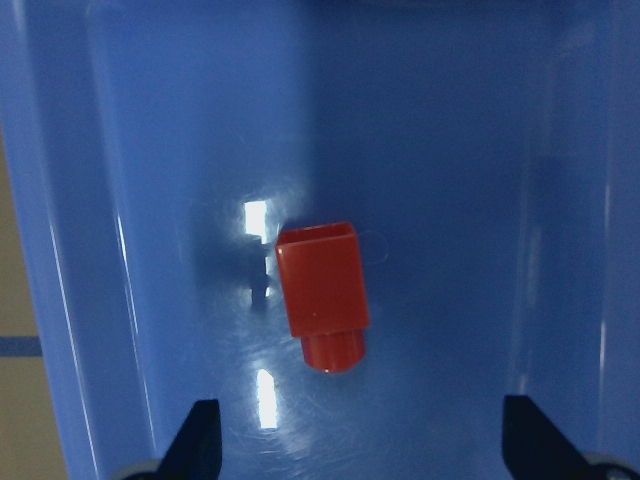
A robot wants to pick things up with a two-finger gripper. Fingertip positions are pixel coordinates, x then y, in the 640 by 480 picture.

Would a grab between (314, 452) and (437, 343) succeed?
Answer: No

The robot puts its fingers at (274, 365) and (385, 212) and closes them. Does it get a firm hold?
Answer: Yes

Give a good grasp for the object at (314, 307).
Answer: [[263, 301], [386, 283]]

